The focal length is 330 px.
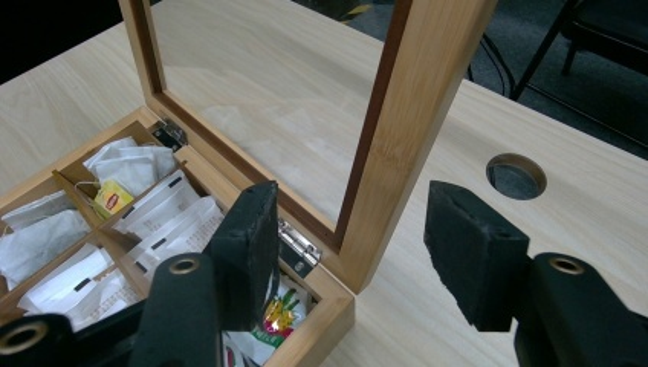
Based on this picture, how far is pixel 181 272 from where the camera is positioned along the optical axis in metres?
0.06

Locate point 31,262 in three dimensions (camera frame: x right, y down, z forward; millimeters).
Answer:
(-182, 49, 205)

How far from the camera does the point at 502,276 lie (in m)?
0.07

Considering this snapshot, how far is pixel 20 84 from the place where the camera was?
0.42 metres

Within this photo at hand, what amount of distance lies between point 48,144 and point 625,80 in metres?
1.62

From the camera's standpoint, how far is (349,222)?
0.15m

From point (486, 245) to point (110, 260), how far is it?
228mm

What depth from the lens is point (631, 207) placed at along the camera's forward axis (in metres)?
0.27

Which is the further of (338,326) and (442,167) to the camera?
(442,167)

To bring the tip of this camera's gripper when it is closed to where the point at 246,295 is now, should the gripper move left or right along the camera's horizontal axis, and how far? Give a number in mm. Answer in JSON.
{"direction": "left", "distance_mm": 25}

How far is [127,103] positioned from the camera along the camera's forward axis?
388 mm

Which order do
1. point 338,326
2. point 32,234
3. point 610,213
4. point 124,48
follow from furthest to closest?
point 124,48
point 610,213
point 32,234
point 338,326

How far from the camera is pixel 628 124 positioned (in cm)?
106.6

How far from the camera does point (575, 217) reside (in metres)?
0.27

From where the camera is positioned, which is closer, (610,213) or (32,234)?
(32,234)

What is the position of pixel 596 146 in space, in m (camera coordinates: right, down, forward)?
(0.253, -0.034, 0.305)

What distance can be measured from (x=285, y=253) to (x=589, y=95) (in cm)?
138.9

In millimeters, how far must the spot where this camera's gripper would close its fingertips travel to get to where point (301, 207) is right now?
78

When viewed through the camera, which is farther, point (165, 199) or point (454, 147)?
point (454, 147)

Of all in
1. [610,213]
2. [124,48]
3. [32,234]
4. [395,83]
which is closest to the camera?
[395,83]

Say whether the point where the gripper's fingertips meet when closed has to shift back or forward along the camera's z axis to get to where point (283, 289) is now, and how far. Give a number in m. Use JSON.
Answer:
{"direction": "forward", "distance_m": 0.083}

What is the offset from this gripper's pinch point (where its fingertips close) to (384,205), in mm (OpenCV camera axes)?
(16, 3, 21)

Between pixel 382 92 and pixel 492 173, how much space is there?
0.23 m

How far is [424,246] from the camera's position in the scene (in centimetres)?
26.5

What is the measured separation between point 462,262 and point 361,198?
0.223ft

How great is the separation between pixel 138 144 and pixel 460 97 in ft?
1.03

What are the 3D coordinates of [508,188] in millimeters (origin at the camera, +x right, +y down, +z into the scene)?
(162, 5, 290)
